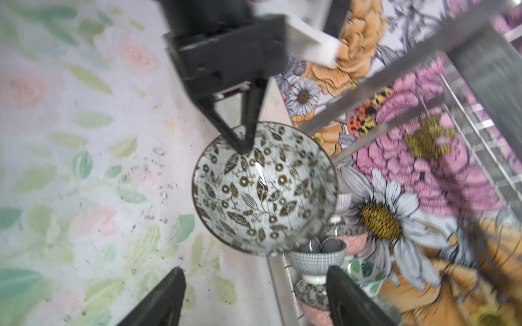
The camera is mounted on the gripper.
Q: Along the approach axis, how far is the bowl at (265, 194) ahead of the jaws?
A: About 4 in.
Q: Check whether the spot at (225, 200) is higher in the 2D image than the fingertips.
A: Yes.
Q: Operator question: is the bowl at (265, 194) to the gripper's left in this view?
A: No.
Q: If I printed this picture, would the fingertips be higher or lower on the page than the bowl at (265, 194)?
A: Lower.
